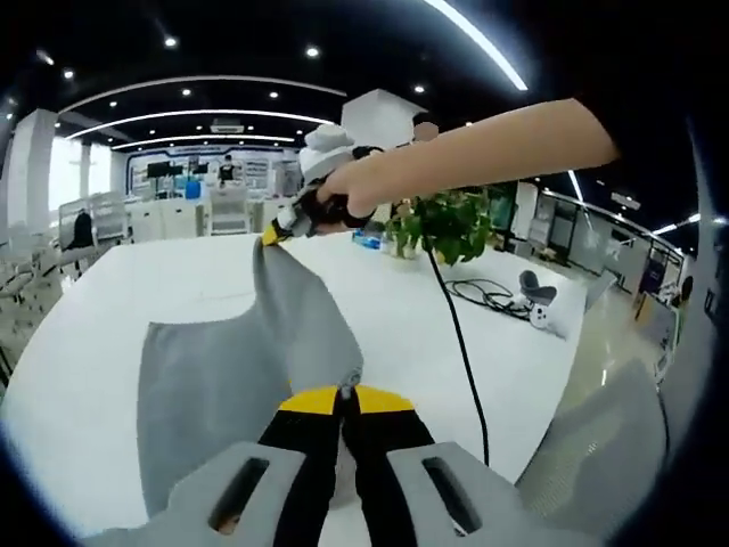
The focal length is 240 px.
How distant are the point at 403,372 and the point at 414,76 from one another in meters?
3.862

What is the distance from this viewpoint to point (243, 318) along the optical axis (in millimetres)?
405

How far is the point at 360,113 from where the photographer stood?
128.54 inches

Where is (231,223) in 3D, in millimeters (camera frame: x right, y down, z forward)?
(-1380, -599, 2408)

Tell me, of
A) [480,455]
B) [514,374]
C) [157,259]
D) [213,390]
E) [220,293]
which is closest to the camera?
[480,455]

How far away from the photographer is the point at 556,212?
4532mm

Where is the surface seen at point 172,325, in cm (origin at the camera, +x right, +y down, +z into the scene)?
(-33.8, 8.8, 34.7)

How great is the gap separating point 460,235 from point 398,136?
315.1 centimetres

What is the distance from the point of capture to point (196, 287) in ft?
1.622

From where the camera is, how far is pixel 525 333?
48.8 cm

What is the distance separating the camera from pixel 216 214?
90.37 inches

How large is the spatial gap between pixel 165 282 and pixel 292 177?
3264 mm

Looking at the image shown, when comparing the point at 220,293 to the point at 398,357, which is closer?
the point at 398,357

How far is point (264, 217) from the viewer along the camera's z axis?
2.599 m

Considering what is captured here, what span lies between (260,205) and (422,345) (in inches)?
103.05

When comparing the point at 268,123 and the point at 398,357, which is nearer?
the point at 398,357

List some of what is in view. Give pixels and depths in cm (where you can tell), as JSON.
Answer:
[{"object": "potted plant", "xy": [451, 223], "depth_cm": 70.5}, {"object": "grey towel", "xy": [234, 365], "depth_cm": 30.2}, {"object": "white table", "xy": [103, 309]}, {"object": "black cable", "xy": [461, 342]}]

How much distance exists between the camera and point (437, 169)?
0.189m
